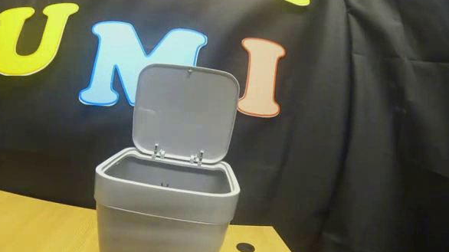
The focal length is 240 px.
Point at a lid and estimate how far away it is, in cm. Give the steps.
Pixel: (184, 94)
Edges: (134, 105), (234, 119)
Size in pixels = √((234 − 134)² + (119 − 105)²) = 101 px
Actual size ≈ 19.4 cm
Depth = focal length × actual size ÷ size in pixels = 240 × 19.4 ÷ 101 = 46.1 cm
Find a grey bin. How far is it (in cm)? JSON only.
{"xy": [167, 190], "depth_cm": 29.2}
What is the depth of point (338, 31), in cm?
69.1
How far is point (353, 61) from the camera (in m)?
0.699
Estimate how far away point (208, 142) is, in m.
0.476
